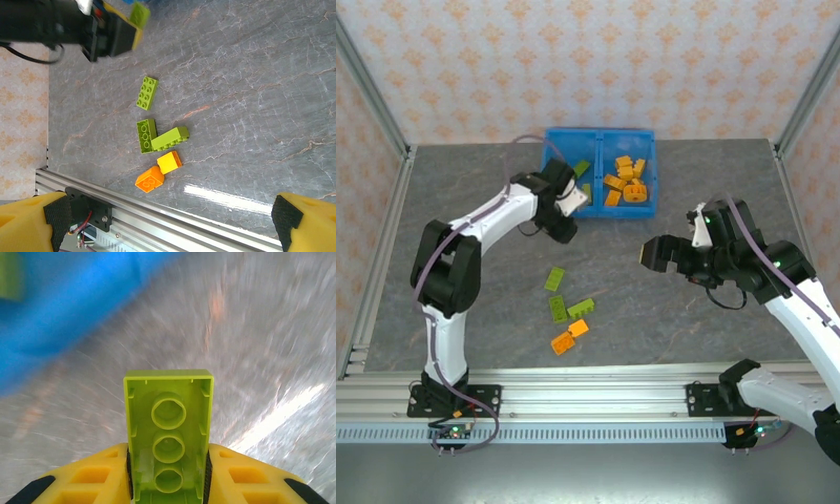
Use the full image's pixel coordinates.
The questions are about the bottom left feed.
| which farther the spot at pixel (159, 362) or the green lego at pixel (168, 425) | The spot at pixel (159, 362). |
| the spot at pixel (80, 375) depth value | 15.6 centimetres. |
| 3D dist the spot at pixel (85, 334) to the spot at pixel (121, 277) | 4.8 centimetres. |
